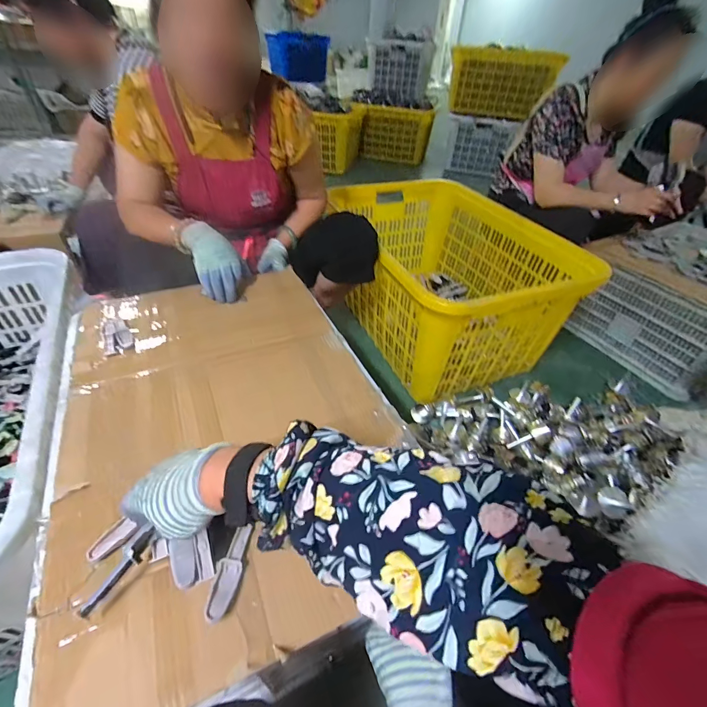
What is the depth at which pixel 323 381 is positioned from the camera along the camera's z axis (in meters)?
0.590

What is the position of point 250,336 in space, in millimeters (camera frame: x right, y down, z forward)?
(-188, -32, 663)

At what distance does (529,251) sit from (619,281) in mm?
444

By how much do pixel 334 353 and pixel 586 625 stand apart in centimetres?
51.1

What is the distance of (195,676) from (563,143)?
1629mm

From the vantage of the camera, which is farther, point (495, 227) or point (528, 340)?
point (495, 227)

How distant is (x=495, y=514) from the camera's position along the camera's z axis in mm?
209

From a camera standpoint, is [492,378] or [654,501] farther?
[492,378]

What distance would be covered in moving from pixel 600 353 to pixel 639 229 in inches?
26.17

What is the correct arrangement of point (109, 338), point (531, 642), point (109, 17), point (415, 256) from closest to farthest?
point (531, 642) → point (109, 338) → point (109, 17) → point (415, 256)

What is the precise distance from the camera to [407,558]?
0.716 ft

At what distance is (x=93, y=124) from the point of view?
4.241 ft

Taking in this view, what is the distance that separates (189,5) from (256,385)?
644mm

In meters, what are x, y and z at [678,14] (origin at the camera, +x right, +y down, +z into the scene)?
(0.897, -0.934, 0.996)

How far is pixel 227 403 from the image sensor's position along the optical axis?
0.543 m

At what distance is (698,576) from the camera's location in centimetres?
60.9

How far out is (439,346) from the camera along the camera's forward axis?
0.936 metres

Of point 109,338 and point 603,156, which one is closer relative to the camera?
point 109,338

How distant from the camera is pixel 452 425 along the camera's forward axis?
1.032 meters

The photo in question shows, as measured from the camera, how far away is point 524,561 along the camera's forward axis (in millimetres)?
181

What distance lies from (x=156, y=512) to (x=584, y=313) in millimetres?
1636

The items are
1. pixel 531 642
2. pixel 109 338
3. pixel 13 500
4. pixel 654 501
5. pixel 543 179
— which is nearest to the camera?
pixel 531 642

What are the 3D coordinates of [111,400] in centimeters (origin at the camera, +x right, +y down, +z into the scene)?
(-35.3, 6.8, 52.8)
